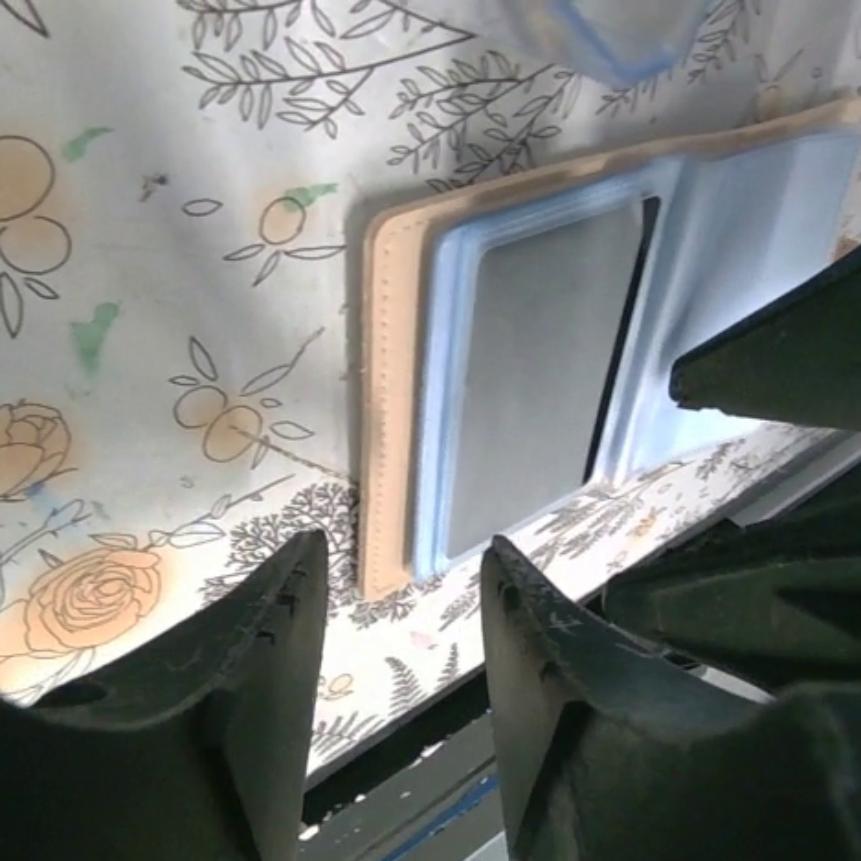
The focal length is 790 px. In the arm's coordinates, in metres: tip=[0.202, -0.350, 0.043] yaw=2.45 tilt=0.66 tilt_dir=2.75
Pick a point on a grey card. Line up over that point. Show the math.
Grey card: pixel (529, 369)
Where the gripper would land: (314, 461)
Gap right in the picture ≈ 0.052 m
Gap up in the picture ≈ 0.008 m
Picture right, in the arm's axes = (cos(yaw), sin(yaw)) = (cos(2.45), sin(2.45)) = (-0.770, 0.638)
Picture up, in the arm's axes = (-sin(yaw), cos(yaw)) = (-0.638, -0.770)
Move = gap right × picture right + gap up × picture up = 0.052 × (-0.770, 0.638) + 0.008 × (-0.638, -0.770) = (-0.045, 0.027) m
New position = tip + move = (0.202, -0.350) + (-0.045, 0.027) = (0.157, -0.323) m
Distance to move = √((-0.045)² + 0.027²) = 0.052 m
Lined up already (within 0.02 m)? 0.052 ≥ 0.02, so no
